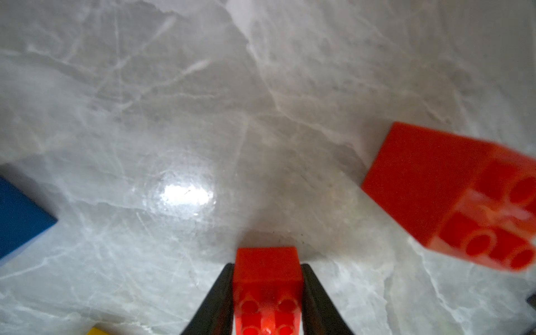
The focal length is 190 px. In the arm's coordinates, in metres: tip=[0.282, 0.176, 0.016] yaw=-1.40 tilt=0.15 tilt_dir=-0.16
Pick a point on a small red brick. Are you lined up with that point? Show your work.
Small red brick: at (266, 278)
Going straight down, the gripper lands at: (268, 274)
Gap right in the picture ≈ -0.001 m
Gap up in the picture ≈ 0.009 m, after correcting for the viewing angle (in raw pixels, the point is below the landing spot)
Picture right, in the arm's axes = (cos(yaw), sin(yaw)) = (cos(-1.40), sin(-1.40)) = (0.170, -0.985)
Picture up, in the arm's axes = (-sin(yaw), cos(yaw)) = (0.985, 0.170)
Move = gap right · picture right + gap up · picture up = -0.001 · (0.170, -0.985) + 0.009 · (0.985, 0.170) = (0.009, 0.003) m
Goal = tip + move = (0.282, 0.176) + (0.009, 0.003) = (0.291, 0.179) m
Distance to move = √(0.009² + 0.003²) = 0.009 m
Lined up (within 0.02 m)? 0.009 < 0.02, so yes
